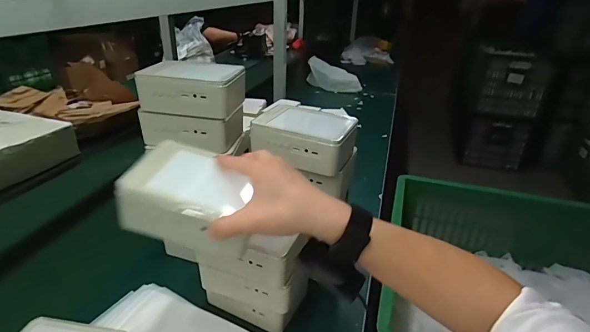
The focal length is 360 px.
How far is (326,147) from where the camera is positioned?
19.32 inches

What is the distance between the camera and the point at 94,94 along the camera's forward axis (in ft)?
4.205

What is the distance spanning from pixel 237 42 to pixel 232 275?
1.913m

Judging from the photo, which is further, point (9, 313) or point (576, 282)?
point (576, 282)

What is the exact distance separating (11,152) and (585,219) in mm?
1241

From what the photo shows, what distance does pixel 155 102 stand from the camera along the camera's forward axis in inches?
20.87

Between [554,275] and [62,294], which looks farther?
[554,275]

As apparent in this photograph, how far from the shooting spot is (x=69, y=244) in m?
0.580

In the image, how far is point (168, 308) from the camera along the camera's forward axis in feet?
1.776

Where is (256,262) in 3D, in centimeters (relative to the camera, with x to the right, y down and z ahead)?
(-4.9, 12.4, 46.3)

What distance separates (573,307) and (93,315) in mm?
869

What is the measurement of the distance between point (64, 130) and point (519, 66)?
2.549m

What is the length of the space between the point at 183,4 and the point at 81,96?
483 mm

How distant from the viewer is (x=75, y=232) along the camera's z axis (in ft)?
1.939

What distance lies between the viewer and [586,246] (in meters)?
0.742

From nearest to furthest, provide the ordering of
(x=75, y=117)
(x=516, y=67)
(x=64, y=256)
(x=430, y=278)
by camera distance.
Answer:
1. (x=430, y=278)
2. (x=64, y=256)
3. (x=75, y=117)
4. (x=516, y=67)

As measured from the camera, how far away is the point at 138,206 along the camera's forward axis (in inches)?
14.16

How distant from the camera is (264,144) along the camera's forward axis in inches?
20.71

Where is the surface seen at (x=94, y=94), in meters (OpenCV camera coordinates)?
(-0.714, -0.256, 1.282)

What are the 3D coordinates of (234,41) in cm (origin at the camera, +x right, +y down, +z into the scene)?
(-36.4, -74.3, 215.7)

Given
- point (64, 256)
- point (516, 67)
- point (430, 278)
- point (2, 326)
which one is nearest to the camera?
point (430, 278)

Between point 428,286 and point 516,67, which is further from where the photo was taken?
point 516,67

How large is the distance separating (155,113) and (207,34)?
179.2cm
